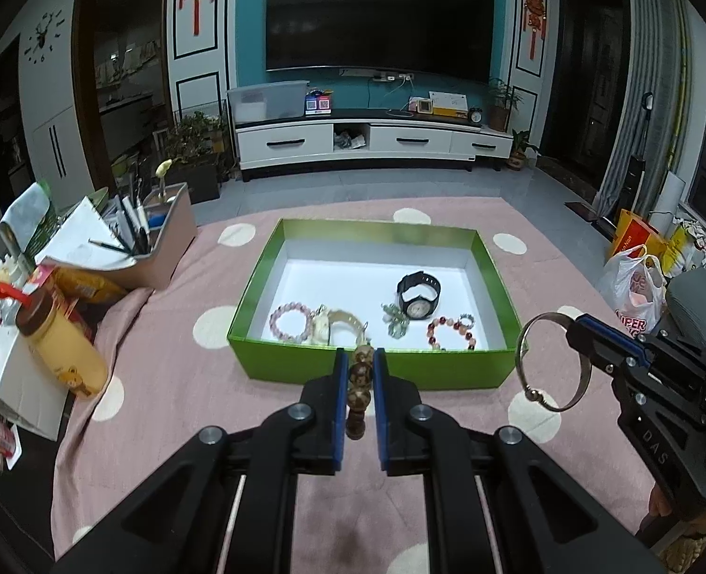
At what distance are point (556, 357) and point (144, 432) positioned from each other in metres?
0.493

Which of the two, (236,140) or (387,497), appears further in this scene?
(236,140)

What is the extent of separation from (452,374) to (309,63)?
6.517 ft

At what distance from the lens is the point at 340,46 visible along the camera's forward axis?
4.622 feet

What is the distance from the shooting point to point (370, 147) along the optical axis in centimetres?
172.1

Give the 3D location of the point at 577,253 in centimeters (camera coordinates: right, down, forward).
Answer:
(125.7, -18.3, 125.8)

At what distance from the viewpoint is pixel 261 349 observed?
0.238m

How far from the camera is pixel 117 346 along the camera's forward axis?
29.0cm

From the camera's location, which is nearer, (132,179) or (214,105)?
(132,179)

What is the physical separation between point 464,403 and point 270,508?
26.7cm

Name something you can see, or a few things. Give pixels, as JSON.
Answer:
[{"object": "red bead bracelet", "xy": [450, 333]}, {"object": "yellow bottle", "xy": [61, 342]}, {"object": "black watch", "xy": [418, 295]}, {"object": "pink bead bracelet", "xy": [292, 321]}]

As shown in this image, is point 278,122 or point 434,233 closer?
point 434,233

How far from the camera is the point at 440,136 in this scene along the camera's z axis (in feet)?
5.717

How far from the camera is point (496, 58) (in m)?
1.565

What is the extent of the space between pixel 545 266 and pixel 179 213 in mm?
640

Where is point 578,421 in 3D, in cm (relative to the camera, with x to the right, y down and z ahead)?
(25.8, 15.7, 23.0)

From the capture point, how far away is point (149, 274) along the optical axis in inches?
13.74

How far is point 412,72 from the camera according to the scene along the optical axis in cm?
160.1
